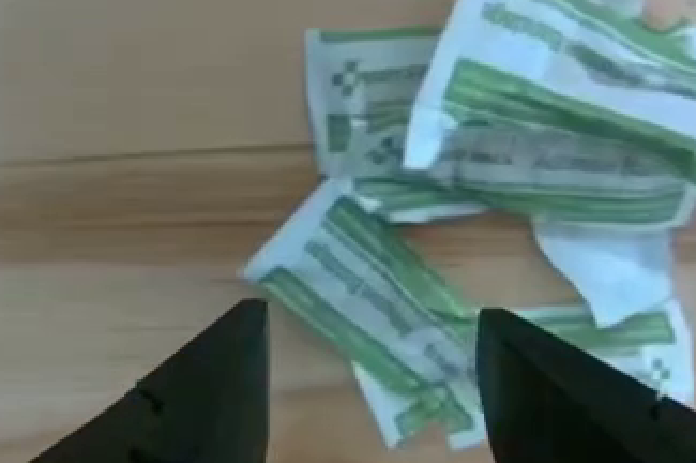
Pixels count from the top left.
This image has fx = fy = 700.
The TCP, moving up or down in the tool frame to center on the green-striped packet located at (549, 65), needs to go 0.042 m up.
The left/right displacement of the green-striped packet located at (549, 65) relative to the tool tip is 0.022 m right.
